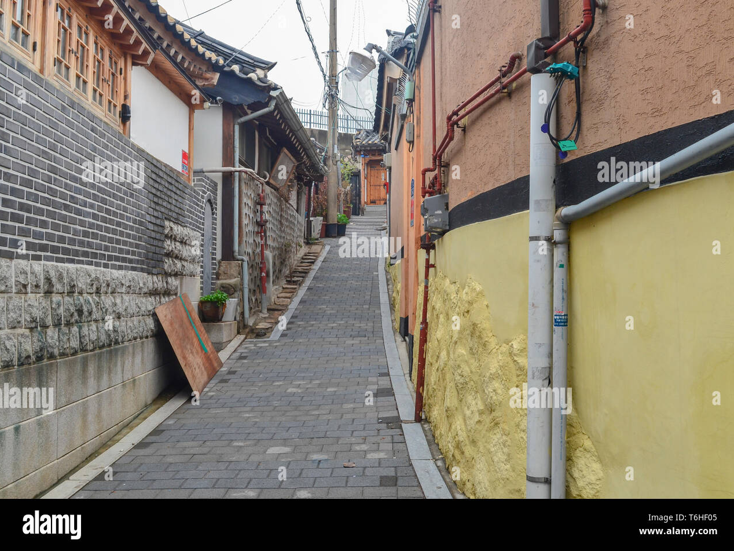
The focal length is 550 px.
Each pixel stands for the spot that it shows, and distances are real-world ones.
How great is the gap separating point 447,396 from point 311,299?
10364 mm

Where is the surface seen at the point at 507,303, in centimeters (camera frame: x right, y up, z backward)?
(98, -20, -379)

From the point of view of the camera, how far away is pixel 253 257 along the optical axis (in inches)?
526

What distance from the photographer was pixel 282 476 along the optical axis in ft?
17.3

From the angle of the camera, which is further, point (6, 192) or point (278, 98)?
point (278, 98)

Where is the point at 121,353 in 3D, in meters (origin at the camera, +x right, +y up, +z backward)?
(-2.92, -0.92, -6.56)

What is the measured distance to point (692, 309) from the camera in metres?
2.09

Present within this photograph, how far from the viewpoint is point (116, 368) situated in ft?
21.1

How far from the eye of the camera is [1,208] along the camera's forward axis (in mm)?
4331

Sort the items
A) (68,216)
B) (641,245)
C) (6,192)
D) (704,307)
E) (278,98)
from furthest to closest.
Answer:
(278,98) → (68,216) → (6,192) → (641,245) → (704,307)

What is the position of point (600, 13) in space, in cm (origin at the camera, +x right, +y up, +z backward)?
(119, 134, -280)

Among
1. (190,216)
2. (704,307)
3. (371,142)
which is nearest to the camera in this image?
(704,307)

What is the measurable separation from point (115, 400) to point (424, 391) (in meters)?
3.73

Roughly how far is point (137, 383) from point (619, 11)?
668 cm

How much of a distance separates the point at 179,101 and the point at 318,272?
1013 cm

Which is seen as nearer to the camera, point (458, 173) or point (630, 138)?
point (630, 138)

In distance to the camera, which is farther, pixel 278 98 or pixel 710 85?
pixel 278 98

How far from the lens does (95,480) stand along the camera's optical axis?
525 centimetres

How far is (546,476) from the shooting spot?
10.0 feet

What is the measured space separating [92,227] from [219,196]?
6.59 m

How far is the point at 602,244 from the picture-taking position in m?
2.74

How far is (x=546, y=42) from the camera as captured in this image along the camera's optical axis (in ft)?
10.6

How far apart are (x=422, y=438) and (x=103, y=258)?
13.6 ft
